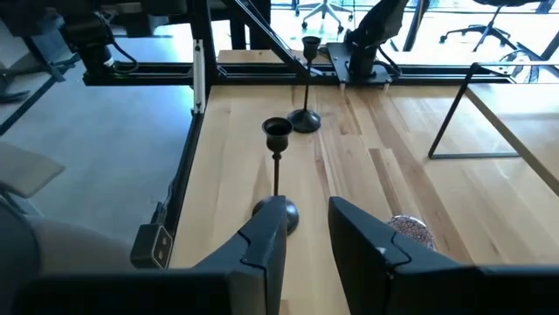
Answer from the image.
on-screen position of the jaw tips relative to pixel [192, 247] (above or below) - above
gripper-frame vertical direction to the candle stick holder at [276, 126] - down
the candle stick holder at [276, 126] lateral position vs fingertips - 2.0cm to the left
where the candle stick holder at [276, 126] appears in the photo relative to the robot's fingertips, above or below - above
